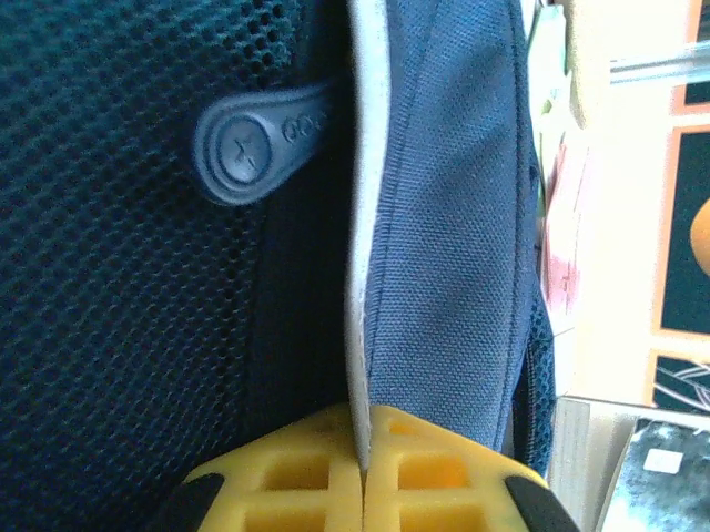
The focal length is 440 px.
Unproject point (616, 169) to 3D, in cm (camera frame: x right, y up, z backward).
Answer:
(43.8, 16.6, -72.4)

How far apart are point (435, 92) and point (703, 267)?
0.766m

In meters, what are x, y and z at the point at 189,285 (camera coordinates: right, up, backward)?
(-0.024, -0.003, -0.065)

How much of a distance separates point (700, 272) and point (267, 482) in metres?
0.805

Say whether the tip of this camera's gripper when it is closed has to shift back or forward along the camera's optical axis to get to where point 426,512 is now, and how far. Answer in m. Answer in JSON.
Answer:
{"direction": "back", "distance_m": 0.035}

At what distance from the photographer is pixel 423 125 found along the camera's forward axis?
9.3 cm

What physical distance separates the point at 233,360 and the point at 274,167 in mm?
32

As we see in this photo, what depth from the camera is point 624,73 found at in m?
0.704

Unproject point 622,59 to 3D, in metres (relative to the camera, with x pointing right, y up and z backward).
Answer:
(0.431, 0.334, -0.693)

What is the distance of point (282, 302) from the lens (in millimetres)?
78

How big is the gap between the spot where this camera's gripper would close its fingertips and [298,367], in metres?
0.023

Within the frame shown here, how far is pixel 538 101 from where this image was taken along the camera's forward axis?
318 millimetres

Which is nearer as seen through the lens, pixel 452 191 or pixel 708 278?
pixel 452 191

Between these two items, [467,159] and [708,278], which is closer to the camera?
[467,159]

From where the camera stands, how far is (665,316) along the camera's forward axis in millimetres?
684

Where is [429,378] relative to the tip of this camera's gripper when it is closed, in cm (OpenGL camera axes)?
(1.6, 1.0, -0.4)

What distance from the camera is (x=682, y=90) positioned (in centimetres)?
67.8

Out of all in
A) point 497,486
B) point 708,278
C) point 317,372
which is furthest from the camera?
point 708,278

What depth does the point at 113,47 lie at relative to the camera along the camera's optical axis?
5.5 cm

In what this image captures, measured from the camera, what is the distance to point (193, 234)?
0.212 feet

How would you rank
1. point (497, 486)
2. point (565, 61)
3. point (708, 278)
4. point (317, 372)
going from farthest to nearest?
point (708, 278), point (565, 61), point (317, 372), point (497, 486)

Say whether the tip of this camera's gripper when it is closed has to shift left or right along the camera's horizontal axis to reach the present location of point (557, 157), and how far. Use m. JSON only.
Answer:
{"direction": "right", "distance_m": 0.162}

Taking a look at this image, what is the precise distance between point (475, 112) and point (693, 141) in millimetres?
771

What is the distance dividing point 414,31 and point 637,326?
2.533ft

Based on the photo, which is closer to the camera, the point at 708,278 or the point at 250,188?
the point at 250,188

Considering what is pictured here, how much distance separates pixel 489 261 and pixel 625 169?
2.503ft

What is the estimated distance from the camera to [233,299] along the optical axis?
0.234ft
